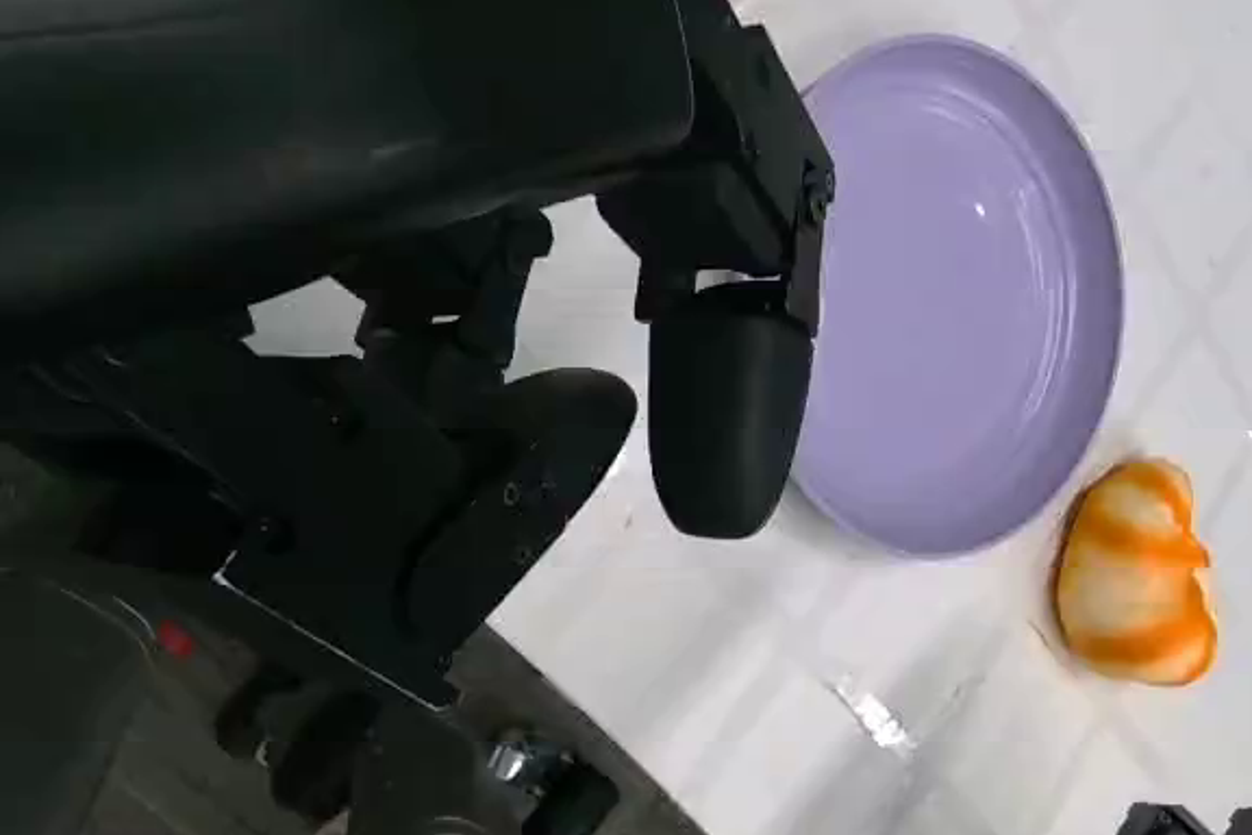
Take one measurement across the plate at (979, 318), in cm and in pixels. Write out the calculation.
Actual size: about 19.7 cm
Edges: (952, 552), (969, 41)
Apparent size = sqrt((969 - 952)^2 + (552 - 41)^2) = 511 px
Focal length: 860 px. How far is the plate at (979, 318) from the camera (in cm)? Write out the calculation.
Distance = focal length * actual size / apparent size = 860 * 19.7 / 511 = 33.2 cm
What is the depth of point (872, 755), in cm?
34.3
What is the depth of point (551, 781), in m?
0.954
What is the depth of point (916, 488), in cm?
34.1
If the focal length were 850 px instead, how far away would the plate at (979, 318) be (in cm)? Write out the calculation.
Distance = focal length * actual size / apparent size = 850 * 19.7 / 511 = 32.8 cm
